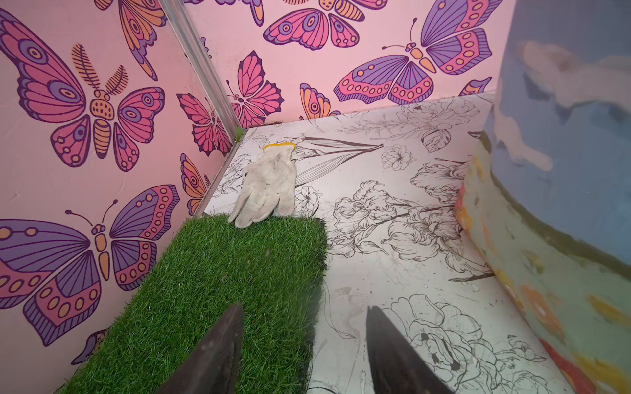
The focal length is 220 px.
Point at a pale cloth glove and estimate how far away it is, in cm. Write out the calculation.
Location: (268, 186)
Endpoints: (242, 184), (294, 187)
Size in pixels = √((294 - 242)² + (187 - 184)²) = 52 px
Physical size ≈ 10.3 cm
Distance = focal length · physical size / size in pixels = 220 · 10.3 / 52 = 43.6 cm
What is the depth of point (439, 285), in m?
0.248
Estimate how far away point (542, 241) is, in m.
0.141
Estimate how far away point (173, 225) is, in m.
0.451
